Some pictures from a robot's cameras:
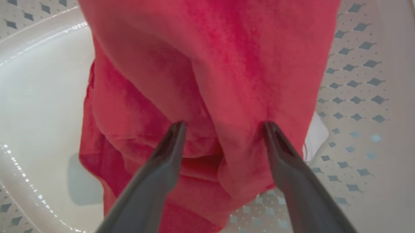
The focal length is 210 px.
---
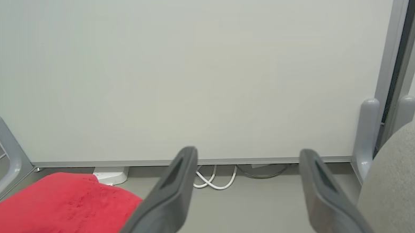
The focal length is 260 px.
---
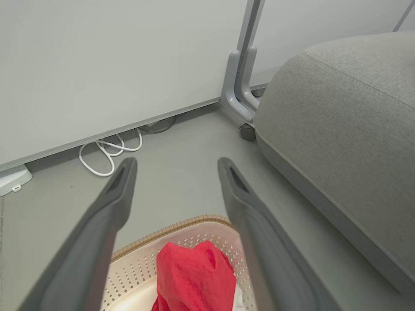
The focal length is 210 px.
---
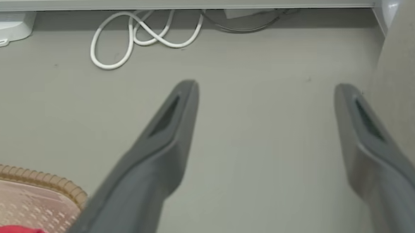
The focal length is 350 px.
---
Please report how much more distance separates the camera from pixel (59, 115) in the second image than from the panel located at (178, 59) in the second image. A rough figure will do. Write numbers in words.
Five inches.

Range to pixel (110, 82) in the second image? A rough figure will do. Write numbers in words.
Twenty-five inches.

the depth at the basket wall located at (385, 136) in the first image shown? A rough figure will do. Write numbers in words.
Five inches.

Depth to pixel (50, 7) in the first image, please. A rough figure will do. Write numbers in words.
Six inches.

